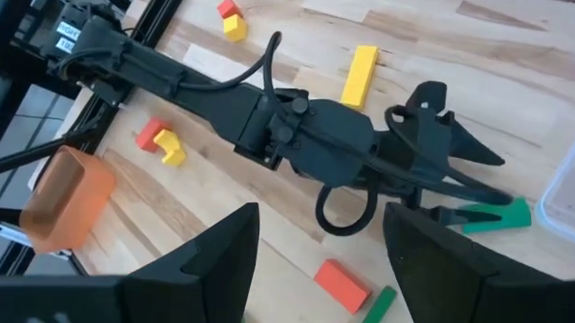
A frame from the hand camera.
Please report the distance between the lens and the spot at (467, 209).
(A) 170 mm
(B) 326 mm
(C) 89 mm
(D) 625 mm
Answer: (B)
Need to know the nearer one: the spot at (420, 152) or the spot at (245, 198).
(A) the spot at (420, 152)
(B) the spot at (245, 198)
Answer: (A)
What depth does the camera see the spot at (516, 164) at?
(A) 325 mm
(B) 509 mm
Answer: (A)
Depth reading at the spot at (289, 259)?
(A) 416 mm
(B) 1749 mm
(C) 1084 mm
(D) 671 mm
Answer: (A)
I'd like the distance from the camera to the spot at (96, 18).
(A) 186 mm
(B) 313 mm
Answer: (B)
